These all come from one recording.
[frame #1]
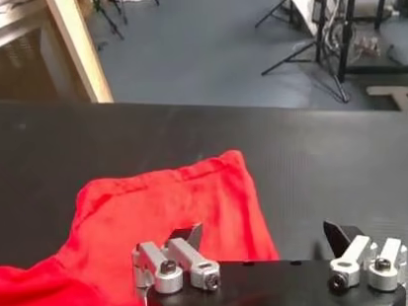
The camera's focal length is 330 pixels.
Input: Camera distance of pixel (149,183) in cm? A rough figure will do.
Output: 28
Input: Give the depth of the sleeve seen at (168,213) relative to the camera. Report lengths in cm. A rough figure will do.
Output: 26
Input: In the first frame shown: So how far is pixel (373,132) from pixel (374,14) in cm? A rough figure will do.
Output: 310
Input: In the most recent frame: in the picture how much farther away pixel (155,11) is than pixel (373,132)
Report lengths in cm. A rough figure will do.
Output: 337
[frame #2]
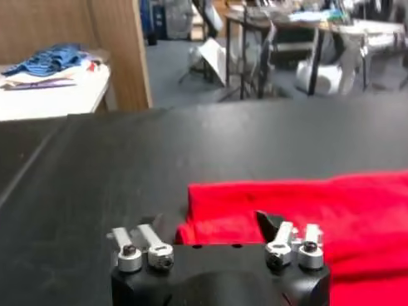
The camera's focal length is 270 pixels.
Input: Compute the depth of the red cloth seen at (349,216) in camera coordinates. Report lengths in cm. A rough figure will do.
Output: 31
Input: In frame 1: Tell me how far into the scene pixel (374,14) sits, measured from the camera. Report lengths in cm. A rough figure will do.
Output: 278
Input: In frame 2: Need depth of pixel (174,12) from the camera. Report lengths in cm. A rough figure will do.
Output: 558
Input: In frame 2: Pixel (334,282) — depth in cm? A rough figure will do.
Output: 26
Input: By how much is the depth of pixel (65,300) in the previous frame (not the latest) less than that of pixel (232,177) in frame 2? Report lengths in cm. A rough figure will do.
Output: 19
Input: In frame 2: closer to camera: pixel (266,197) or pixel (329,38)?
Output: pixel (266,197)
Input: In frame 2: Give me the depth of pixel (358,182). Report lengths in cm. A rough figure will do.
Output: 35
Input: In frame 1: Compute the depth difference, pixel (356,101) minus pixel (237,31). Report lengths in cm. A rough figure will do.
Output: -119
